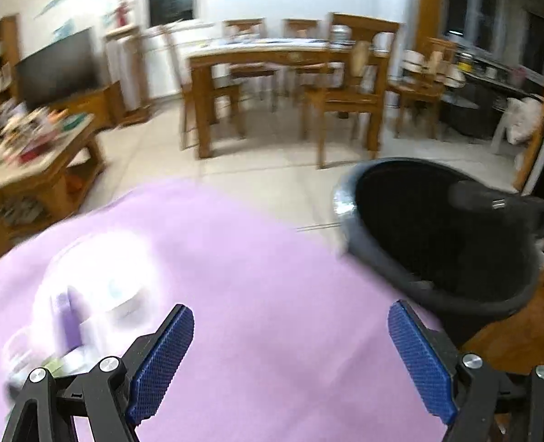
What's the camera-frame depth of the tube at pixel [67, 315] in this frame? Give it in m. Depth: 0.20 m.
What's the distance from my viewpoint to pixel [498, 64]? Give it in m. 2.56 m from the camera.
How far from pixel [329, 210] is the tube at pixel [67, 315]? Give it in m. Around 1.40 m, point to point.
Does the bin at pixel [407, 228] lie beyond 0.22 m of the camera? Yes.
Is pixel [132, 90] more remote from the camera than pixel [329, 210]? Yes.
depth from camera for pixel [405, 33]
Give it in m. I'd say 2.60 m.
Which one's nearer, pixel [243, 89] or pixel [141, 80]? Pixel [141, 80], by the look of it.
